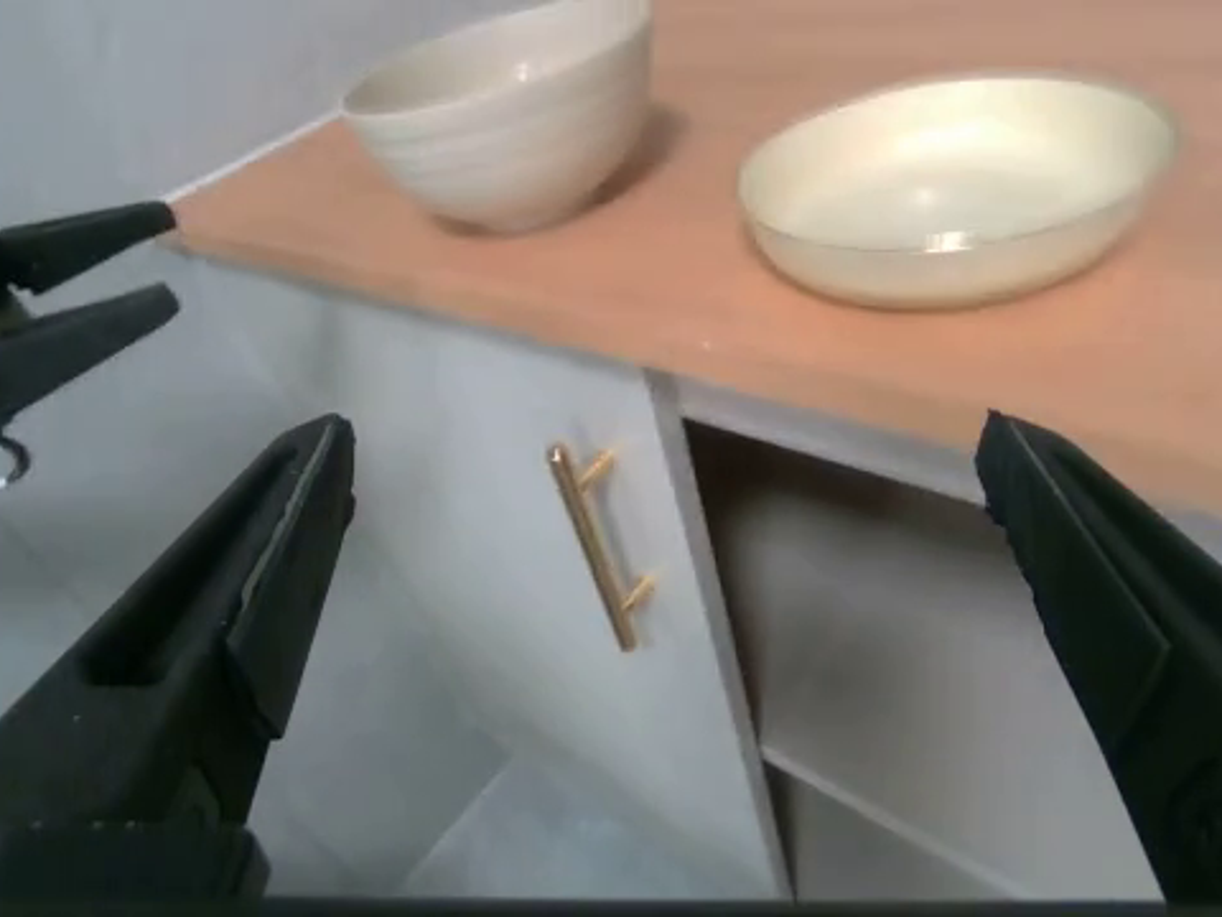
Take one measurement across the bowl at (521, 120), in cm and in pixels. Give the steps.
Actual span ≈ 12.2 cm
Endpoints: (374, 159), (648, 87)
Span in the image = √((648 − 374)² + (159 − 87)²) = 283 px
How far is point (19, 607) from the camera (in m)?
0.60
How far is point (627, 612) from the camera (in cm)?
45.5
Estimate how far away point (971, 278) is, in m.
0.25
